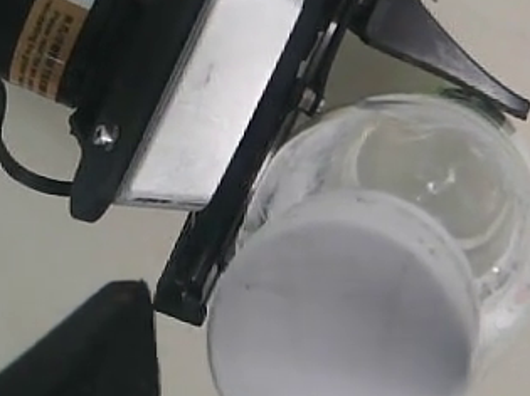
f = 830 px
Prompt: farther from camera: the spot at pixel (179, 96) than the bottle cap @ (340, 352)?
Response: Yep

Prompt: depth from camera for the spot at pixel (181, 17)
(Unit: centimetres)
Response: 19.7

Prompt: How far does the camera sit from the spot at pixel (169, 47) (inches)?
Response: 7.8

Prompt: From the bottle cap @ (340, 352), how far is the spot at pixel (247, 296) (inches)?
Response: 0.6

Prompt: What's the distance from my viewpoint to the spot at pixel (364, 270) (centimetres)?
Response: 11.8

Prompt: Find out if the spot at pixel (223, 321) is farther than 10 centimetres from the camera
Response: Yep

